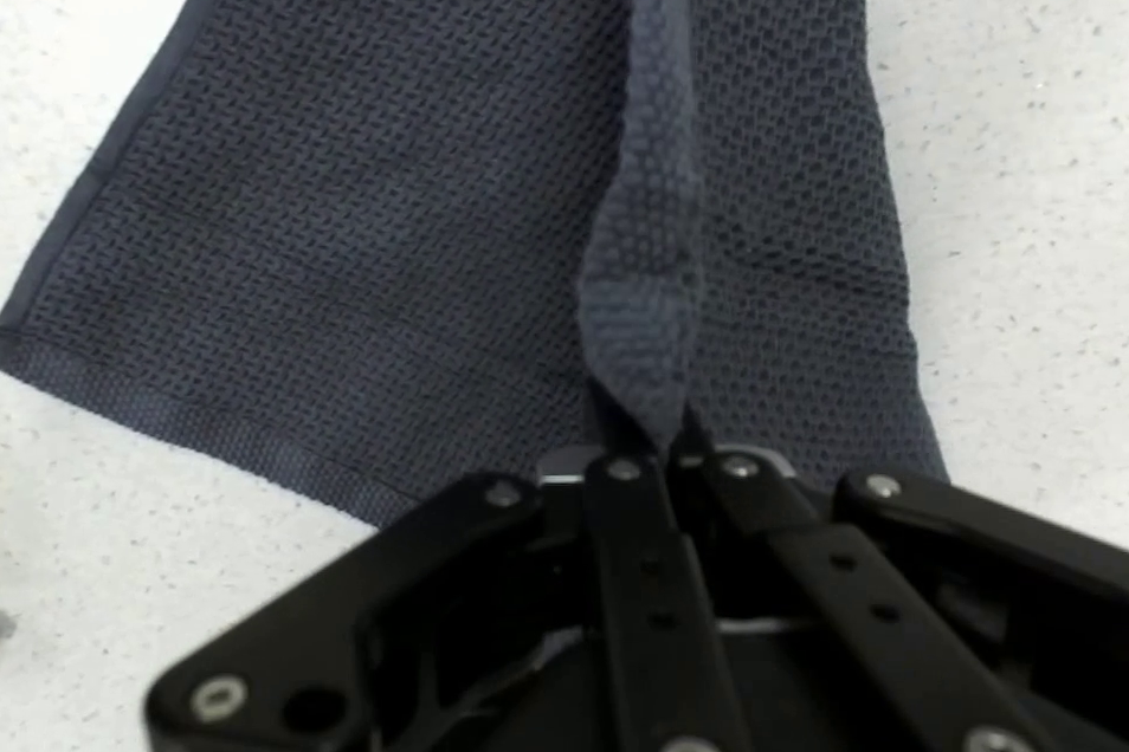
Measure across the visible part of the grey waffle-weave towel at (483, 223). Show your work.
Physical span ≈ 25.4 cm
Edges: (51, 223), (897, 223)
Span in the image = 897 - 51 = 846 px
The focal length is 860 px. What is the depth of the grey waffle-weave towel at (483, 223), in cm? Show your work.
Depth = focal length × physical span / span in the image = 860 × 25.4 / 846 = 25.8 cm
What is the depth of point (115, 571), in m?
0.314
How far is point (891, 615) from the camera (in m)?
0.089
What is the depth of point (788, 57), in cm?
24.1
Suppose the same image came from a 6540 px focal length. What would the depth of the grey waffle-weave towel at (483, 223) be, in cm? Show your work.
Depth = focal length × physical span / span in the image = 6540 × 25.4 / 846 = 196.4 cm
